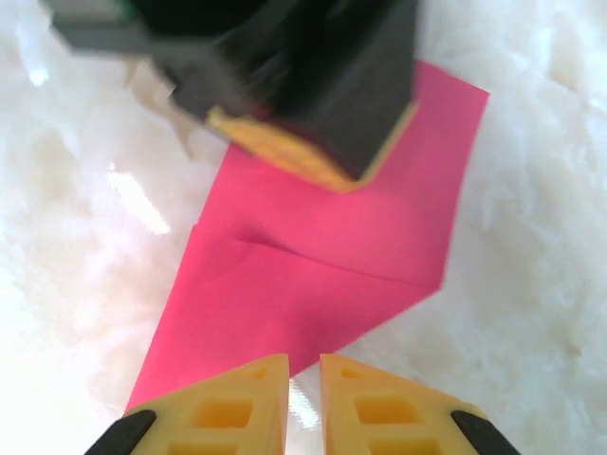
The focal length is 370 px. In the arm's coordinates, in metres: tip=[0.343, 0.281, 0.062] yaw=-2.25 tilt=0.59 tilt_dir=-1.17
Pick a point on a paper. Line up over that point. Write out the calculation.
Paper: at (296, 267)
Spot straight below the gripper: (263, 331)
Error right in the picture ≈ 0.013 m
Error up in the picture ≈ 0.025 m
Picture right, in the arm's axes = (cos(yaw), sin(yaw)) = (cos(-2.25), sin(-2.25)) = (-0.628, -0.778)
Picture up, in the arm's axes = (-sin(yaw), cos(yaw)) = (0.778, -0.628)
Move = error right × picture right + error up × picture up = 0.013 × (-0.628, -0.778) + 0.025 × (0.778, -0.628) = (0.011, -0.026) m
Target = tip + move = (0.343, 0.281) + (0.011, -0.026) = (0.354, 0.255) m
Distance to move = √(0.011² + (-0.026)²) = 0.028 m
Lined up before the move (within 0.02 m)? 0.028 ≥ 0.02, so no
